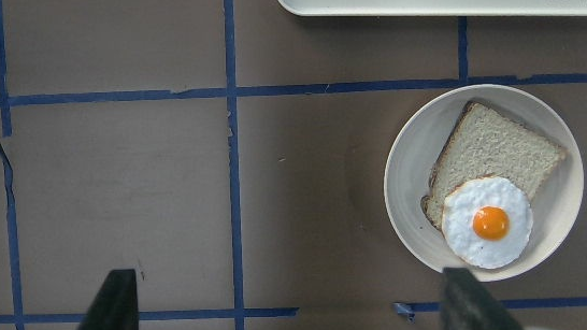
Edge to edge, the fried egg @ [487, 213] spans 9 cm.
